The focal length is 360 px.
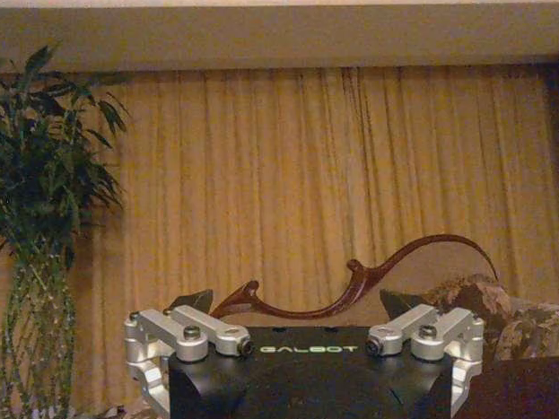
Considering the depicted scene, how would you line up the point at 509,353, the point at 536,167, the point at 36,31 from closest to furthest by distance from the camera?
the point at 509,353
the point at 36,31
the point at 536,167

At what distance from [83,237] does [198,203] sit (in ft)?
2.455

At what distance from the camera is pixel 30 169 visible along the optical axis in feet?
5.239

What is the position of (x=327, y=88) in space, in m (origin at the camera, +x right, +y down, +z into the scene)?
(0.344, -0.878, 2.563)

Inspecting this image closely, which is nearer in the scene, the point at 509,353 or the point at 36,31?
the point at 509,353

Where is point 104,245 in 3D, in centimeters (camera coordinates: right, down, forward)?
(-116.0, 23.8, 232.5)

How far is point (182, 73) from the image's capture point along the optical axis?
2.505 metres

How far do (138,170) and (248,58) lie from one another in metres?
1.055

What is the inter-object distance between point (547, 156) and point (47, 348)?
3.455 metres

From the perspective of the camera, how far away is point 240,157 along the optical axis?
246.5 cm

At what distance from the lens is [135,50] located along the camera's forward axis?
2129 millimetres

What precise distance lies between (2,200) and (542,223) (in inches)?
132.20

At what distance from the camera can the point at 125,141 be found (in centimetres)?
242.2

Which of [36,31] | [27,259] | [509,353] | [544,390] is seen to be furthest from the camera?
[36,31]

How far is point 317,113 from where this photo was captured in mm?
2539

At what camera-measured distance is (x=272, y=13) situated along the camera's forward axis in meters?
1.829

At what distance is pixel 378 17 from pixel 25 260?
2157 mm

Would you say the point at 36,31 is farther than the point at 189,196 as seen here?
No

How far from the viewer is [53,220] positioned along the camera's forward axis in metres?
1.677

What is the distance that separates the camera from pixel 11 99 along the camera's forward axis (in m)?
1.630

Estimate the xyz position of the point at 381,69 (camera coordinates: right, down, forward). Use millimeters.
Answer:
(765, -1048, 2643)

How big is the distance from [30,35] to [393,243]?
8.254ft

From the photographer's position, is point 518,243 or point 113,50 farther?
point 518,243
